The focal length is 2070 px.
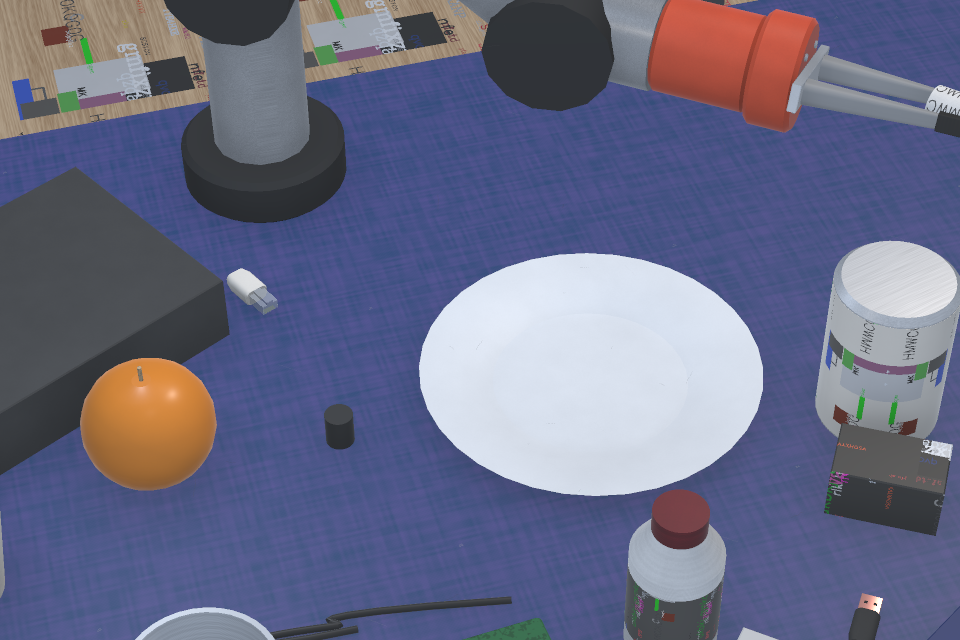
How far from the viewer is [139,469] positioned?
1.18 metres

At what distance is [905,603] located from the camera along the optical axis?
1.16 metres

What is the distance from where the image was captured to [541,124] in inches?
57.95

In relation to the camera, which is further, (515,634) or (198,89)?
(198,89)

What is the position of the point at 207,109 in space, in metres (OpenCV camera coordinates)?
(-0.189, -0.146, 1.431)

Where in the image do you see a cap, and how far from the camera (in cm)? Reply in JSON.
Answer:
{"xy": [339, 426], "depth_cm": 122.9}

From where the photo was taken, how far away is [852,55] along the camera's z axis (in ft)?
5.02

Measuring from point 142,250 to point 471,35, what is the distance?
1885 millimetres

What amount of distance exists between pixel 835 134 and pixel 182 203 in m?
0.46

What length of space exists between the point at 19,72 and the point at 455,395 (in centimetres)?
198.4

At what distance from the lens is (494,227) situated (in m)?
1.39

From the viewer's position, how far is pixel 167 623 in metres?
1.03

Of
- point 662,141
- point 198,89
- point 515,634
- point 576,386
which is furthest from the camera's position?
point 198,89

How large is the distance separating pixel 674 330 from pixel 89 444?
37.3 cm

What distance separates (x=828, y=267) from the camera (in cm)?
135.9

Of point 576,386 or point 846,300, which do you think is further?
point 576,386

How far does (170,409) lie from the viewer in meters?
1.18

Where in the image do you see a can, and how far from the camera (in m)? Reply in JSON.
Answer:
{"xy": [888, 339], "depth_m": 1.171}

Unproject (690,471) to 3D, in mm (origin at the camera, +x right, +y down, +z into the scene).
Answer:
(123, 89, 1208)
